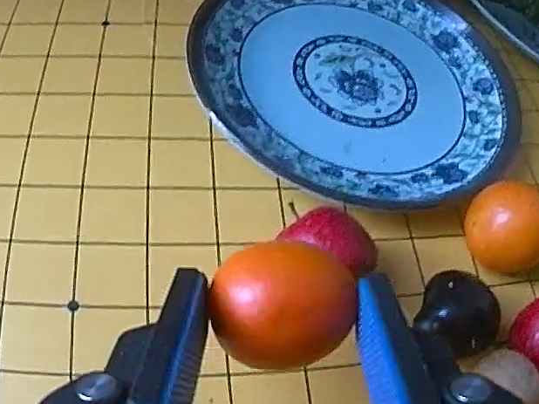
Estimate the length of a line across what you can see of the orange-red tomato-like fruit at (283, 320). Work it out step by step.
Physical size: about 3.0 cm
Endpoints: (283, 240), (283, 370)
Size in the image = 370 - 240 = 130 px
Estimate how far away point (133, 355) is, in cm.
8.8
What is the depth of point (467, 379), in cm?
8.0
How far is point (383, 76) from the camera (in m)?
0.24
